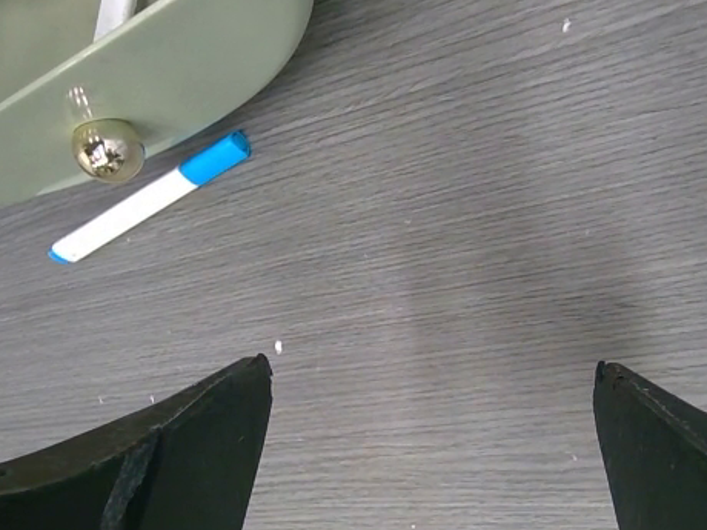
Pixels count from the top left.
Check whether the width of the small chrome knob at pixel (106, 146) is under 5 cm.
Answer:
yes
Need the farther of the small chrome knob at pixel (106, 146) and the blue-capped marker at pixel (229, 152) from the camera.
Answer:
the blue-capped marker
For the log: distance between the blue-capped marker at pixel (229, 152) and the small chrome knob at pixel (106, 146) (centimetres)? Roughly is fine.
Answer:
~6 cm
